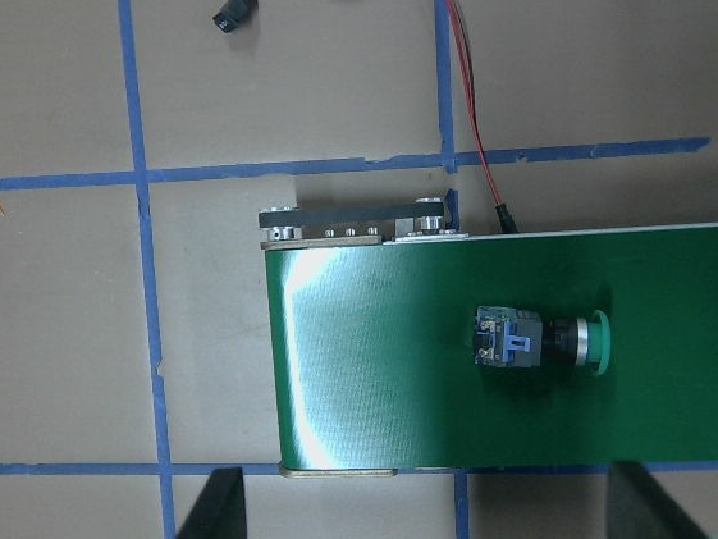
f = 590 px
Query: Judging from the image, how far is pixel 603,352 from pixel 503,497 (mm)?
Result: About 161 mm.
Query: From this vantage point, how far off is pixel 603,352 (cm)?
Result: Close to 36.7 cm.
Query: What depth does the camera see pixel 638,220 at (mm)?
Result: It's roughly 427 mm from the lens.
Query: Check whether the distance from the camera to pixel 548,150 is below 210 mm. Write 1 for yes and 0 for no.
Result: 0
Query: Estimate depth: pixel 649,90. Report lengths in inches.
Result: Roughly 16.4 in.
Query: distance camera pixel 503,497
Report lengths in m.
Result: Somewhere near 0.460 m.
